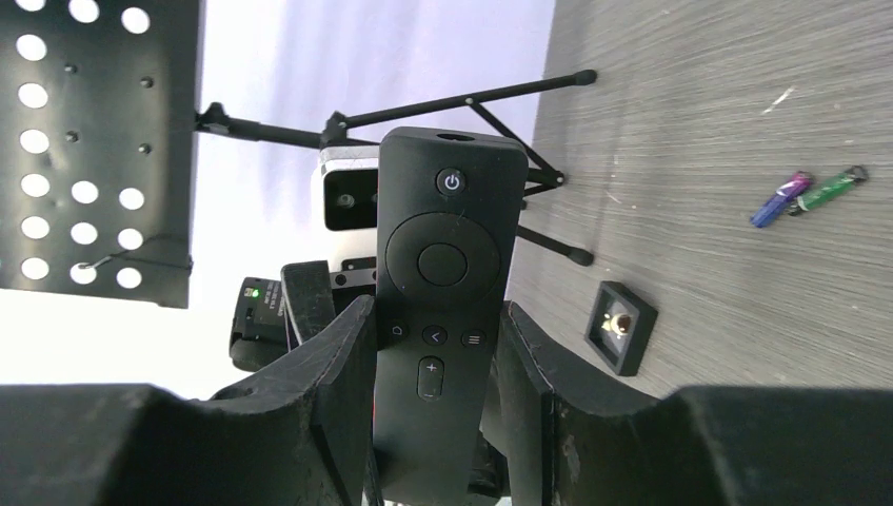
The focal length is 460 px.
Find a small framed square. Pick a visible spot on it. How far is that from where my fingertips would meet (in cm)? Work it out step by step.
Where the fingertips would meet: pixel (439, 306), depth ~ 14.9 cm
Small framed square: pixel (624, 315), depth ~ 43.0 cm
Ahead = object depth - fingertip depth = 43.0 - 14.9 = 28.1 cm
Right of the fingertips ~ 16.9 cm
Down from the fingertips ~ 4.1 cm
Total distance = sqrt(ahead**2 + right**2 + down**2) = sqrt(28.1**2 + 16.9**2 + 4.1**2) = 33.0 cm
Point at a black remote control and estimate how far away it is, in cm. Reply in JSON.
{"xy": [451, 173], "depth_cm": 11.7}
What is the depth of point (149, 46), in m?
0.428
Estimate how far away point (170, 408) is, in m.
0.037
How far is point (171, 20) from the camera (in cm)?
42.5
